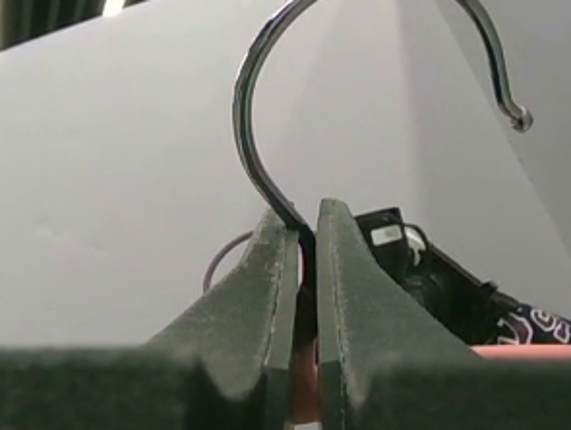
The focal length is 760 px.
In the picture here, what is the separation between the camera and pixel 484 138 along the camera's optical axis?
1.14 metres

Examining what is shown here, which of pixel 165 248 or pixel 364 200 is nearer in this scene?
pixel 165 248

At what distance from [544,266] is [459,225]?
0.15m

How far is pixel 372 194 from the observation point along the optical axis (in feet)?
3.51

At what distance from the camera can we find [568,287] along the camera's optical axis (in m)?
1.14

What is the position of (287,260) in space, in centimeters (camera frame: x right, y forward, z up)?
(0.0, 11.1, -0.6)

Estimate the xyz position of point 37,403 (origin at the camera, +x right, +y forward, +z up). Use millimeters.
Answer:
(-11, 35, -8)

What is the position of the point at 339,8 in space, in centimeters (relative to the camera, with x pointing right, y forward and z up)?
(8.0, 109.8, 30.5)

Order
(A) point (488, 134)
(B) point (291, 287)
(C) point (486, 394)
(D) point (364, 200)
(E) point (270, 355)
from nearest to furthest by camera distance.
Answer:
1. (C) point (486, 394)
2. (E) point (270, 355)
3. (B) point (291, 287)
4. (D) point (364, 200)
5. (A) point (488, 134)

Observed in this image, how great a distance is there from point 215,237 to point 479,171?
1.342ft

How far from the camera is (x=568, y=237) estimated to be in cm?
114.2

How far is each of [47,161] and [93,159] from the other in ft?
0.18

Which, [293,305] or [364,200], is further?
[364,200]

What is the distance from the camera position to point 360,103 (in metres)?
1.08

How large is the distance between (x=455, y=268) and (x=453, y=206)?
0.37 metres

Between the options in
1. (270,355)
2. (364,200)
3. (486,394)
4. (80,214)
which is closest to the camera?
(486,394)

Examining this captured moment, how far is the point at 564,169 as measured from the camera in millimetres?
1080

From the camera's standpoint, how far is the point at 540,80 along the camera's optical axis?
104.1 centimetres

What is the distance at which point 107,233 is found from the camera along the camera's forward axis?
37.60 inches

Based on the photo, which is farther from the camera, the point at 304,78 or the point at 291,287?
the point at 304,78

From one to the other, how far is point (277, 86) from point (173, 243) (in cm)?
26.1

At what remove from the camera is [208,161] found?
3.303 feet

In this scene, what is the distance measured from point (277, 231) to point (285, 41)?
975 mm
